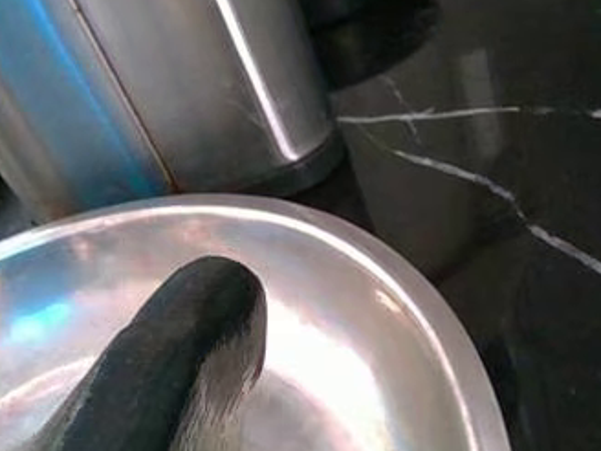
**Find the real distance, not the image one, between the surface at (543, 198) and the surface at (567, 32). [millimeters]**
I get 102mm.

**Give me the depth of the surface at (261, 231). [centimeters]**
The camera is 17.8cm from the surface at (261, 231).

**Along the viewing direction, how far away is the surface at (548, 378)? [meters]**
Estimated at 0.160m.

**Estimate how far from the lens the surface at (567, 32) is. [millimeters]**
276mm or so.

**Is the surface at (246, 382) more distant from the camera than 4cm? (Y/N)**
Y

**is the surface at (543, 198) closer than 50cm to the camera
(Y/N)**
Y

